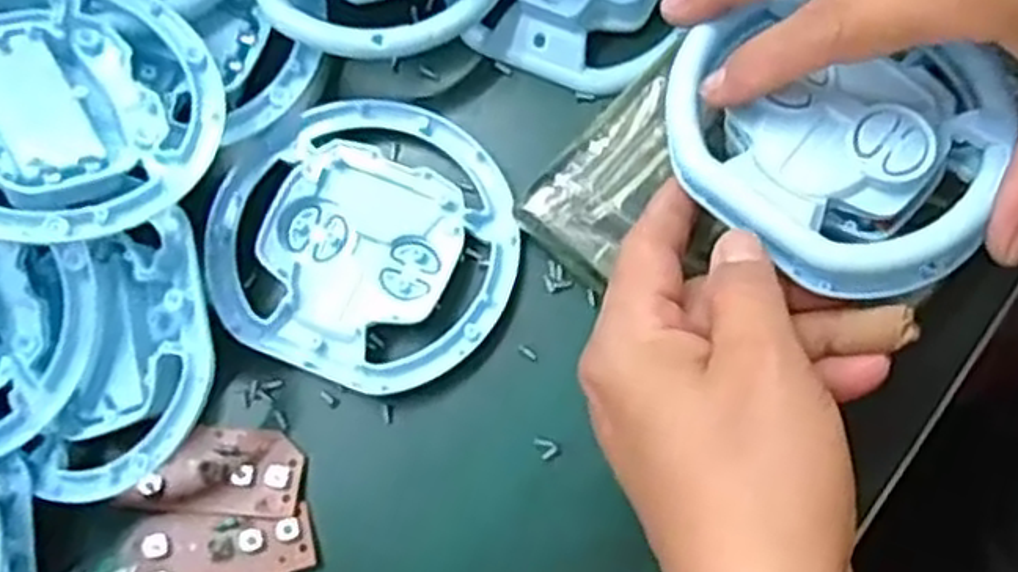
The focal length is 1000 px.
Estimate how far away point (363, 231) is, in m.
0.343
